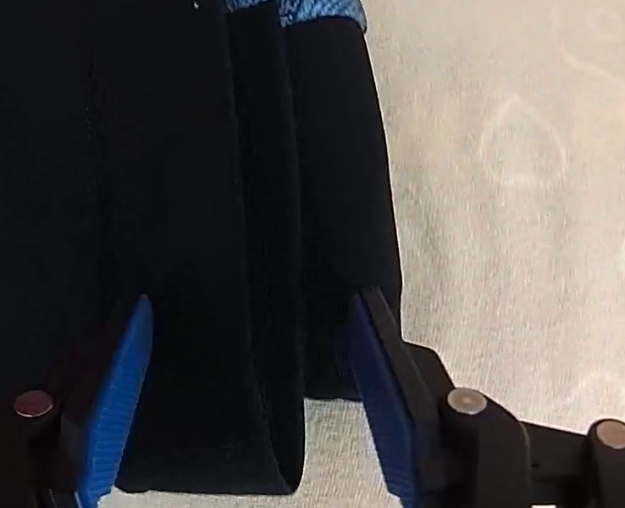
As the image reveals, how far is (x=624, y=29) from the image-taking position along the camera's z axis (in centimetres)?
15.5

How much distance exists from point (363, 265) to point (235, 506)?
99mm

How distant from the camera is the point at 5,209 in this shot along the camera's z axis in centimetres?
13.5

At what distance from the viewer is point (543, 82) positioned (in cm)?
15.8

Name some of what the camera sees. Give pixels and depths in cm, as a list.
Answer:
- pants (90, 145): 12.9 cm

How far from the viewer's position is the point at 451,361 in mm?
157

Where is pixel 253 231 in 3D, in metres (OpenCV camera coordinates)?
(-0.014, -0.006, 0.127)

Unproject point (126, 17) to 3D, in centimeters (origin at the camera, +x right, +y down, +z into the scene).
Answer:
(-5.1, -6.4, 12.6)

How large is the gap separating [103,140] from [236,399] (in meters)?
0.07

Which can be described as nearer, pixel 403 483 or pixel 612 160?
pixel 403 483

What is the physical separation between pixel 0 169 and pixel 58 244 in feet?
0.11

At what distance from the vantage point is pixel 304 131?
0.430ft

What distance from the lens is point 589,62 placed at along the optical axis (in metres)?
0.16

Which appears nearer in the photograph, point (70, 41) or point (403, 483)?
point (403, 483)

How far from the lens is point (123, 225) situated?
0.13m

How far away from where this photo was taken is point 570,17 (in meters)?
0.16

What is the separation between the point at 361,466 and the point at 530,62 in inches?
5.64
